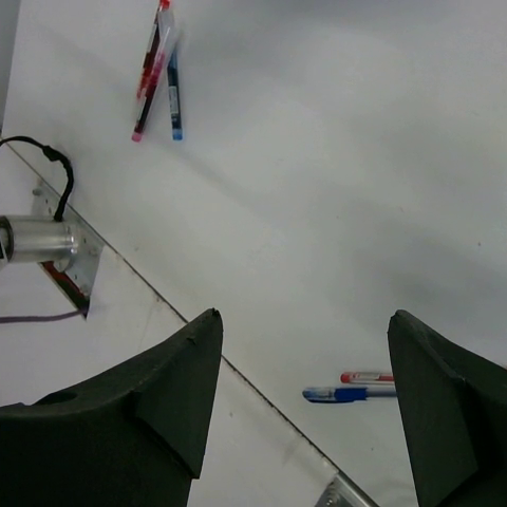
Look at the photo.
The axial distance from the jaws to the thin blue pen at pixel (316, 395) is 74 millimetres.
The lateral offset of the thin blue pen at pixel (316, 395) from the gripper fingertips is 7 millimetres right.
